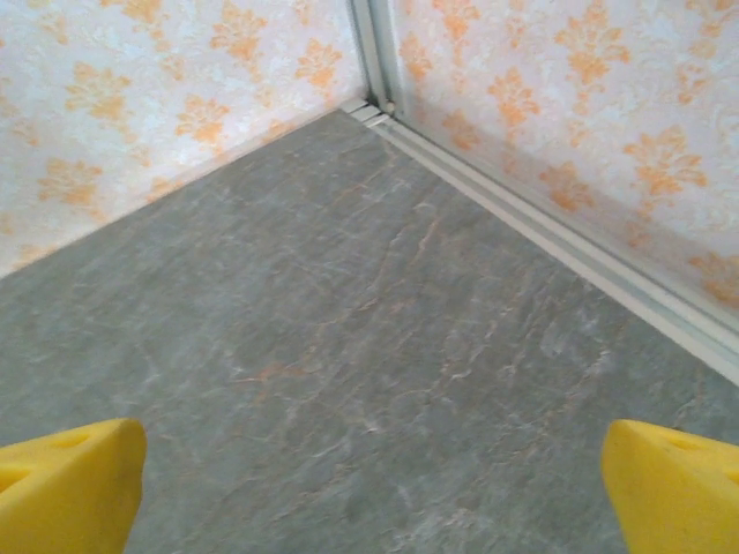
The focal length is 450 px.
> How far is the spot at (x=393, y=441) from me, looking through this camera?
About 24.8 centimeters
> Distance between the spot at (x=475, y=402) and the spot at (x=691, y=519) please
About 19.0 centimeters
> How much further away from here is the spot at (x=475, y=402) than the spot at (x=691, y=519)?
About 18.6 centimeters
